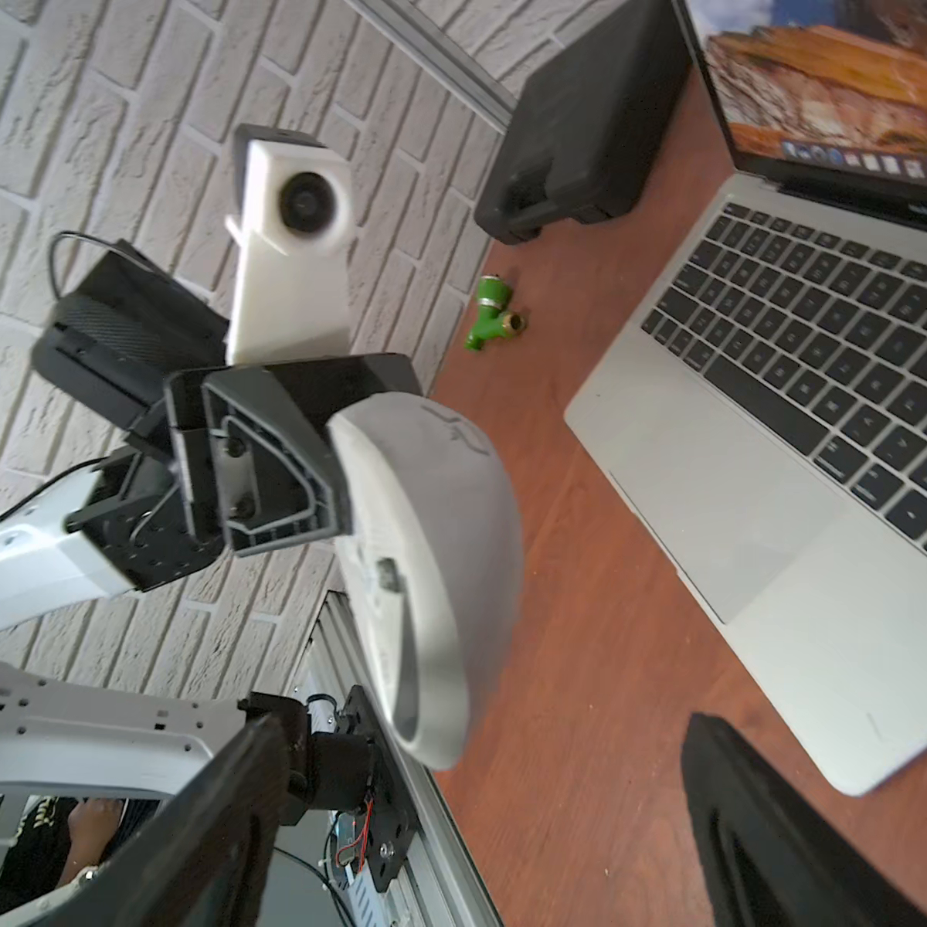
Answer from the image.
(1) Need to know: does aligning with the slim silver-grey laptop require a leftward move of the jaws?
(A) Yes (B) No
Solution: (B) No
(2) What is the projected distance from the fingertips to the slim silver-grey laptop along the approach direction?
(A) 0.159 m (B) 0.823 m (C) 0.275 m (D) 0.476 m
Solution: (A) 0.159 m
